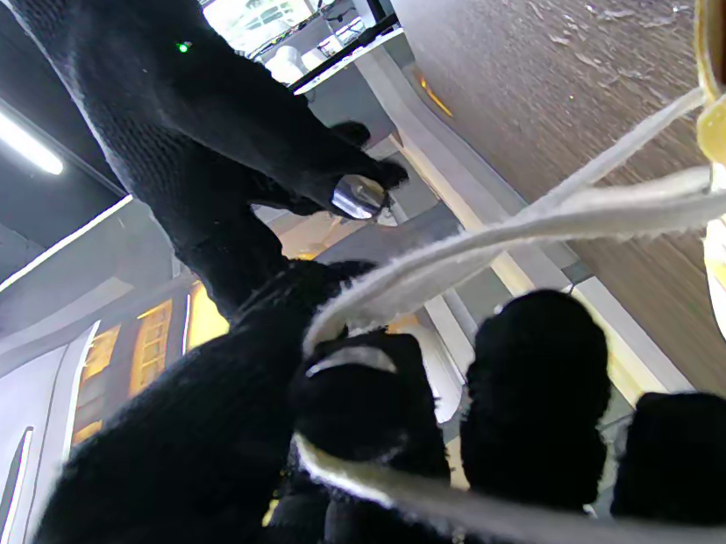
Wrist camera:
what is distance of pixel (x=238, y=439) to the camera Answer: 0.065 m or so.
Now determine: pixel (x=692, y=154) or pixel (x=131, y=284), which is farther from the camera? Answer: The farther one is pixel (x=131, y=284).
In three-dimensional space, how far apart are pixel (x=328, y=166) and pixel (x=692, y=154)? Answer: Approximately 0.239 m.
